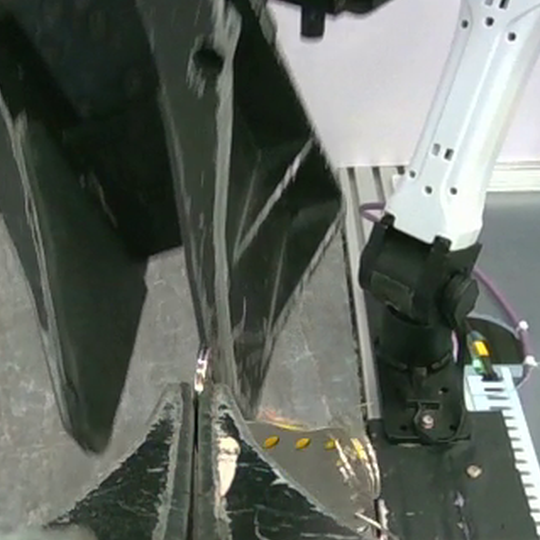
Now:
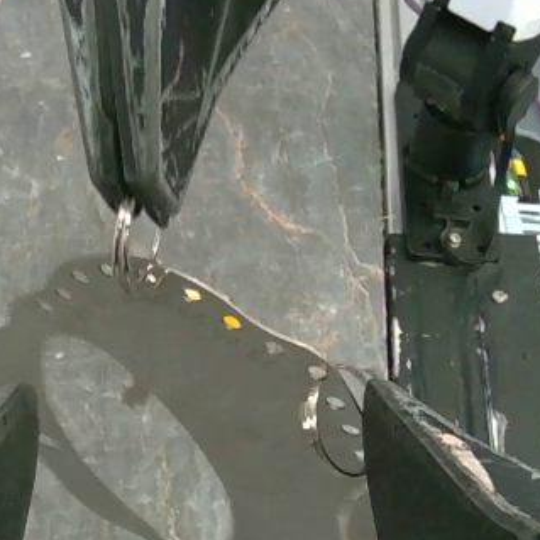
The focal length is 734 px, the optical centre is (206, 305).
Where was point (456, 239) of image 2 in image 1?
[428, 421]
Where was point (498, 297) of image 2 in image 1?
[473, 471]
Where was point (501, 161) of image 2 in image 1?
[462, 346]
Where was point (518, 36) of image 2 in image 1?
[454, 247]
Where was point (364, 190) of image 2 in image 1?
[343, 380]
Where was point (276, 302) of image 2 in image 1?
hidden
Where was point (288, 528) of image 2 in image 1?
out of view
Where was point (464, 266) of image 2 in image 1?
[439, 445]
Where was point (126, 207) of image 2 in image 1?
moved
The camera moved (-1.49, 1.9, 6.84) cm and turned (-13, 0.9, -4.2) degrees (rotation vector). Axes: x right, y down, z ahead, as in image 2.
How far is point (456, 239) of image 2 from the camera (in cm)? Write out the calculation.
Same point in image 1: (428, 421)
Lens distortion: small
Without the rotation = (428, 421) rotated by (13, -0.9, 4.2) degrees = (410, 269)
Disparity in x = 410 - 456 = -46 px
Pixels from centre = 410 - 206 = 204 px
Depth = (focal length * move right - pixels from centre * move ahead) / disparity = (734 * (-1.49) - 204 * 6.84) / (-46) = (-1093.66 - 1395.36) / (-46) = -2489.02 / (-46) = 54.1 cm
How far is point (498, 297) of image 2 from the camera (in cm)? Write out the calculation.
Same point in image 1: (473, 471)
Lens distortion: small
Without the rotation = (473, 471) rotated by (13, -0.9, 4.2) degrees = (446, 319)
Disparity in x = 446 - 498 = -52 px
Pixels from centre = 446 - 206 = 240 px
Depth = (focal length * move right - pixels from centre * move ahead) / disparity = (734 * (-1.49) - 240 * 6.84) / (-52) = (-1093.66 - 1641.6) / (-52) = -2735.26 / (-52) = 52.6 cm
